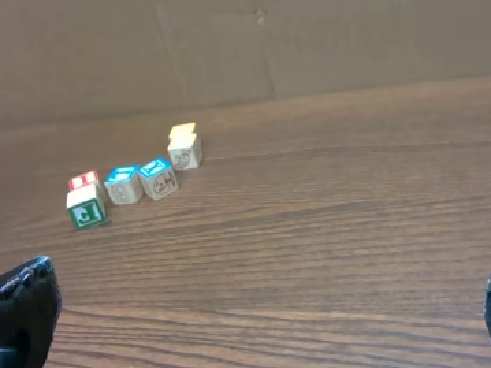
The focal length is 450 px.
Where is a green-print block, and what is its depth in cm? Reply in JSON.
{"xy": [85, 211], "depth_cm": 45.1}
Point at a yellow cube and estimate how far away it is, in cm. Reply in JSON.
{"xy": [183, 136], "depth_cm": 53.0}
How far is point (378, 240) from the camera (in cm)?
35.6
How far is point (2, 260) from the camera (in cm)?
43.7
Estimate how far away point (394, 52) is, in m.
0.593
